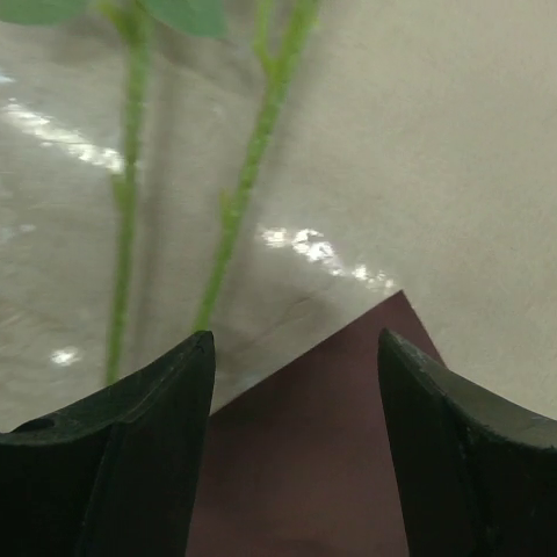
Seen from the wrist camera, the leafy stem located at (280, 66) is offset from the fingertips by 0.6 cm to the left.
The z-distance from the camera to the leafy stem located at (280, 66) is 16.5 cm.
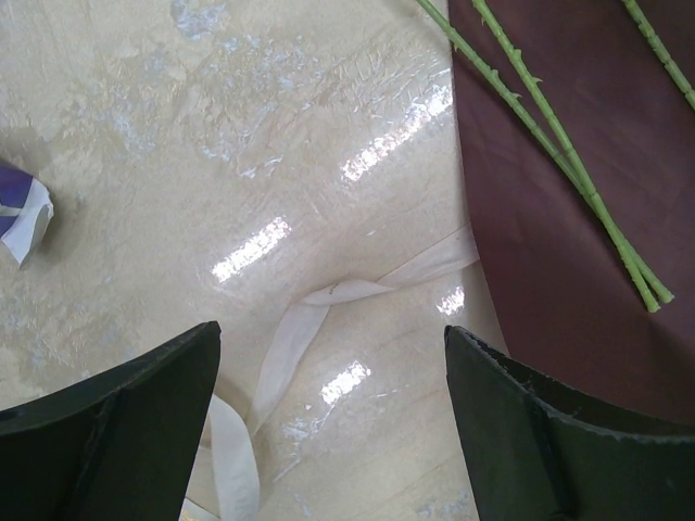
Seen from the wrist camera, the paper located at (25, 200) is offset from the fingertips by 19.2 cm to the left.
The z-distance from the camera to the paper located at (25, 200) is 25.6 cm.
